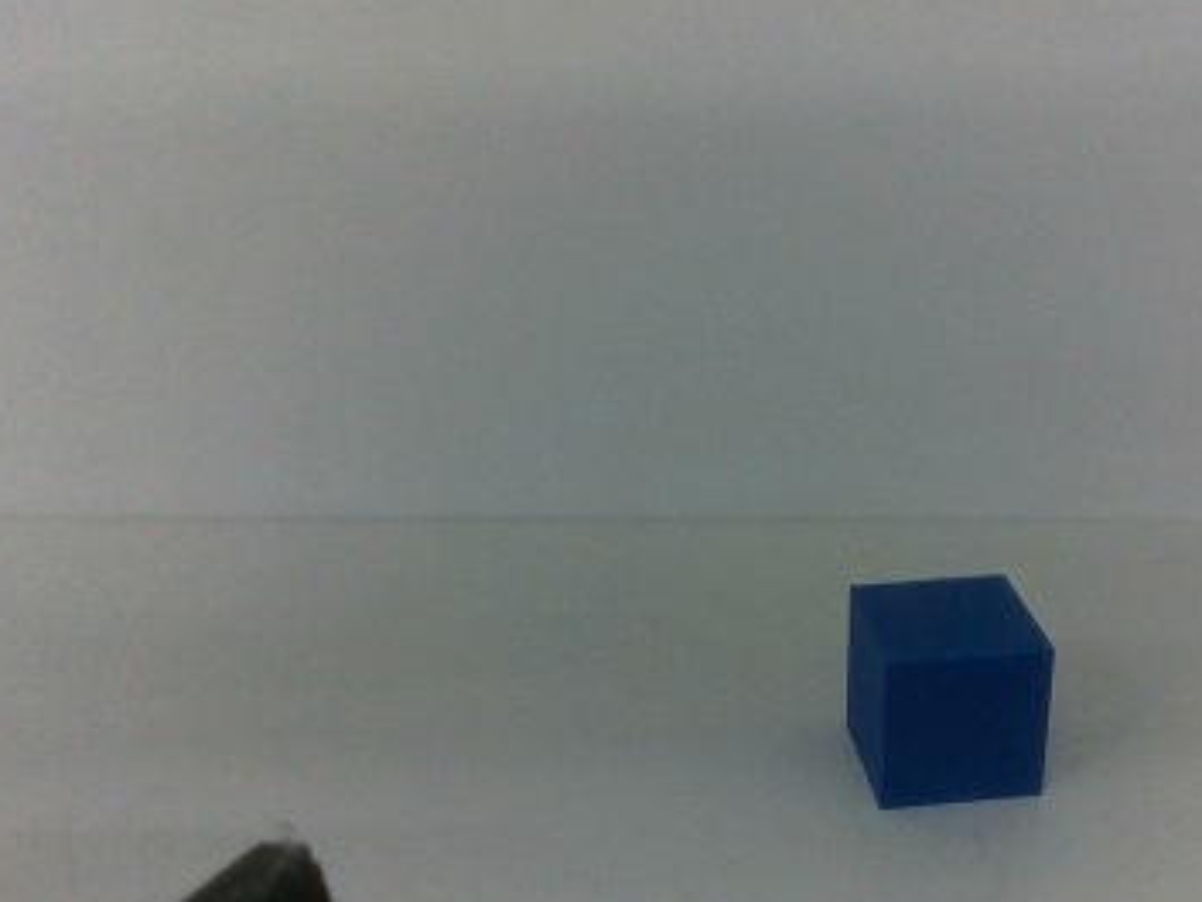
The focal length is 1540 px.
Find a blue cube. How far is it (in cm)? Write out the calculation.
Location: (951, 650)
Endpoints: (942, 579), (959, 800)
Size in pixels = sqrt((959 - 942)^2 + (800 - 579)^2) = 222 px
Physical size ≈ 6.8 cm
Distance from the camera = focal length * physical size / size in pixels = 1540 * 6.8 / 222 = 47.2 cm
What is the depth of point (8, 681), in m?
0.54
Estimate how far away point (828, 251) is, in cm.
60.0
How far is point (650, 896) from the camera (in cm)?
42.5
